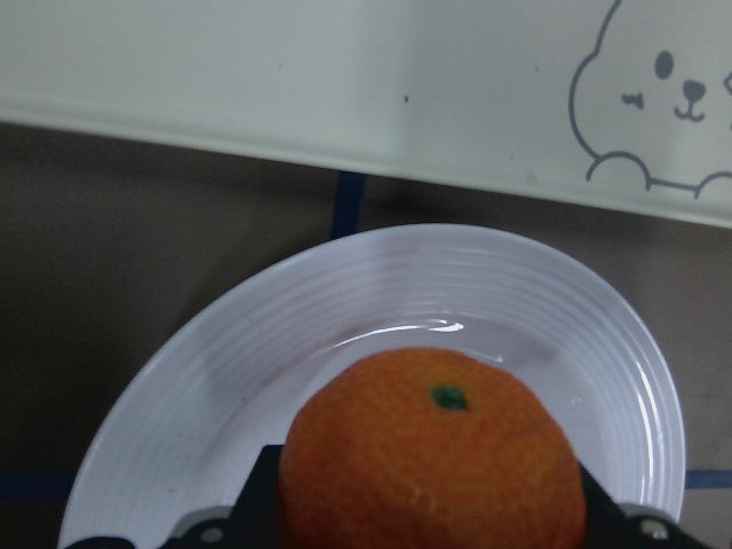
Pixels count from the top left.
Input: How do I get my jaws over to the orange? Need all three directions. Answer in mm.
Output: 1 mm to the right / 22 mm up / 36 mm back.
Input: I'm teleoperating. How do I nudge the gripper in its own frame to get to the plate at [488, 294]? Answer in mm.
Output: 27 mm to the right / 50 mm up / 19 mm forward.
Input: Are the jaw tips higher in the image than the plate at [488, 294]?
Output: No.
